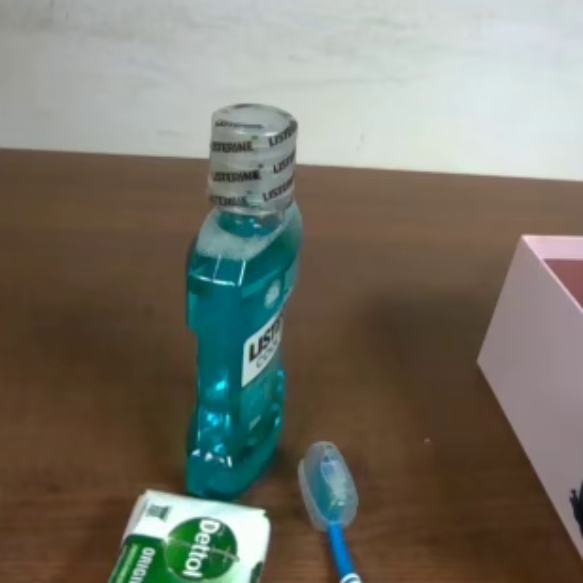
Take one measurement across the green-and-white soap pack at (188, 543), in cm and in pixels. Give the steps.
True span ~ 5.4 cm
Edge pixels: (123, 543), (266, 543)
Span in pixels = 266 - 123 = 143 px
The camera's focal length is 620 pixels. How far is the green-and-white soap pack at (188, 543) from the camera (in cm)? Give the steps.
Distance = focal length * true span / span in pixels = 620 * 5.4 / 143 = 23.4 cm
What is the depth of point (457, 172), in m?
0.649
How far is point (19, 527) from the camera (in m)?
0.262
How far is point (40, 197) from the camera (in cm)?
52.2
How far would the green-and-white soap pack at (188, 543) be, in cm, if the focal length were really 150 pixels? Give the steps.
Distance = focal length * true span / span in pixels = 150 * 5.4 / 143 = 5.7 cm
